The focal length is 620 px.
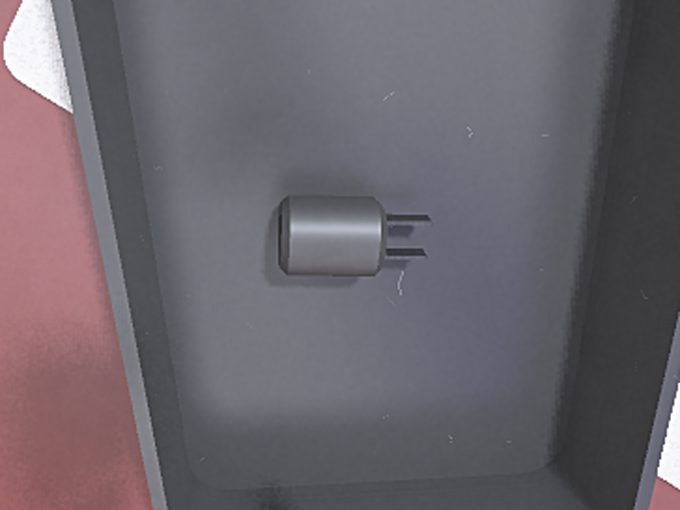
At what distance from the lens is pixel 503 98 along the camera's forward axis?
219 mm

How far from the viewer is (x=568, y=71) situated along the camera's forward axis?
0.715ft

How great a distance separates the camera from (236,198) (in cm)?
22.0

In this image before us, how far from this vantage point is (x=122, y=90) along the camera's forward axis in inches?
7.52

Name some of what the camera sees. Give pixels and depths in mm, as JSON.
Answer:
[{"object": "charger", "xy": [339, 236], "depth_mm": 204}, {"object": "bin", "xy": [449, 113], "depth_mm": 218}]

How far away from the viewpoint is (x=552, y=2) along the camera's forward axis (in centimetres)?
20.8

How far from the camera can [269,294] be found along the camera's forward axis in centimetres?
23.8

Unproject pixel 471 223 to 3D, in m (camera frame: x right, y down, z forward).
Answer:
(0.046, -0.012, 0.237)

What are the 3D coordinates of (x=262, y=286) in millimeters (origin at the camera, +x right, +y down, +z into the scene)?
(-30, 12, 237)

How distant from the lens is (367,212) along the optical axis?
0.21 m

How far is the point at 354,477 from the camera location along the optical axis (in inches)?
11.12

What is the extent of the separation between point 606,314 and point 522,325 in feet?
0.10
